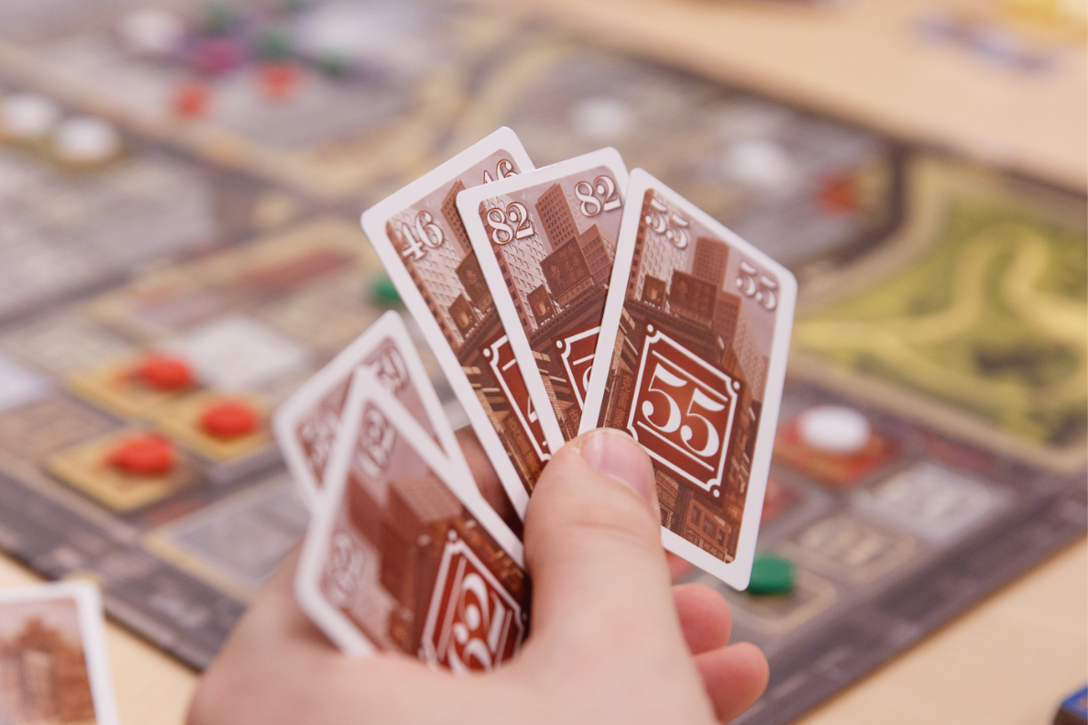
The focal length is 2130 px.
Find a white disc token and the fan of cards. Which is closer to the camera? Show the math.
White disc token: pixel (833, 428), depth ≈ 53.3 cm
Fan of cards: pixel (526, 387), depth ≈ 37.0 cm
Compare the depths: 37.0 < 53.3
Closer to the camera: fan of cards
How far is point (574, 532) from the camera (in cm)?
33.2
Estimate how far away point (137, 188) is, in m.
0.668
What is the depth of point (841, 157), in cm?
73.0
